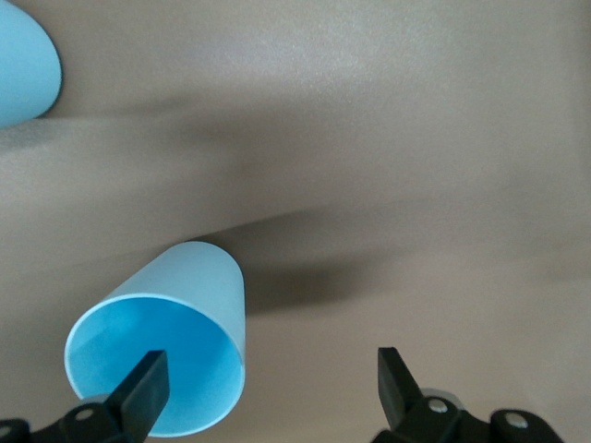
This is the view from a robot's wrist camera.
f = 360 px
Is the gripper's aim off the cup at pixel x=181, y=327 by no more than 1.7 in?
no
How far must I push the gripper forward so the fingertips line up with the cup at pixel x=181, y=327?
~5.5 cm
